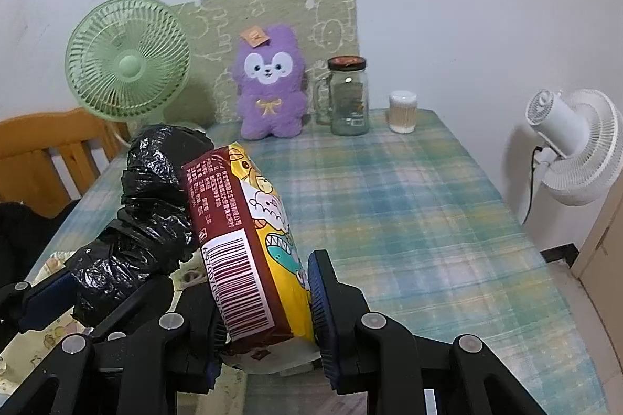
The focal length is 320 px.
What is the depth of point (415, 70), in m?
0.635
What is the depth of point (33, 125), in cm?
71.2
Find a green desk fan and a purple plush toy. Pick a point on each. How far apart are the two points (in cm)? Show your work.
Green desk fan: pixel (129, 48), depth ≈ 44.4 cm
Purple plush toy: pixel (268, 72), depth ≈ 58.0 cm
Offset across the image ≈ 21.9 cm
Depth offset = 58.0 − 44.4 = 13.6 cm
Straight-line distance = √(offset across the image² + depth offset²) = √(21.9² + 13.6²) = 25.8 cm
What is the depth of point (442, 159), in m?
0.497
